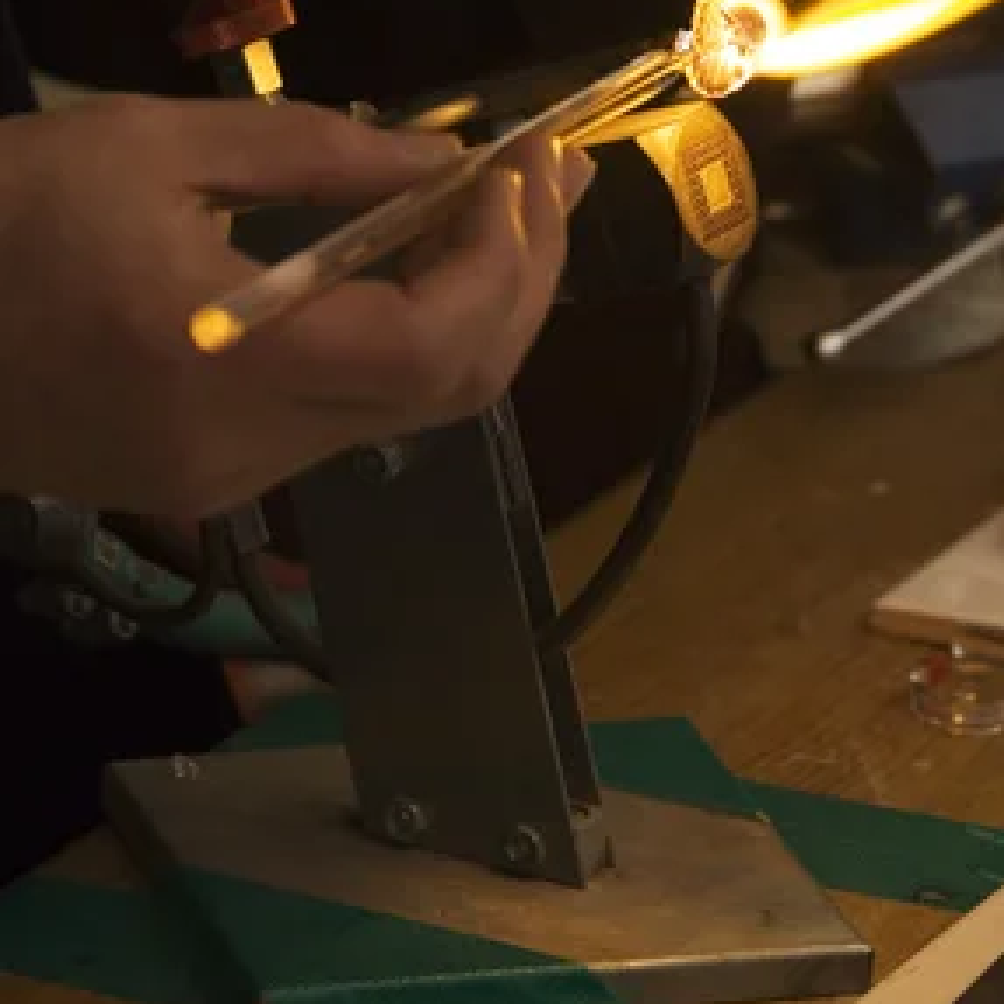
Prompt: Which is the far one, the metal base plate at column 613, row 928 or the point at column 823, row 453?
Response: the point at column 823, row 453

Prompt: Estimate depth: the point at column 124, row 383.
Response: about 112.9 centimetres

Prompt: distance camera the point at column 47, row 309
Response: about 113.1 centimetres

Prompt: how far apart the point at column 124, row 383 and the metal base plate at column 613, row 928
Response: about 26.9 centimetres

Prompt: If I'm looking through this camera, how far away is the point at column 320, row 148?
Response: about 116.4 centimetres

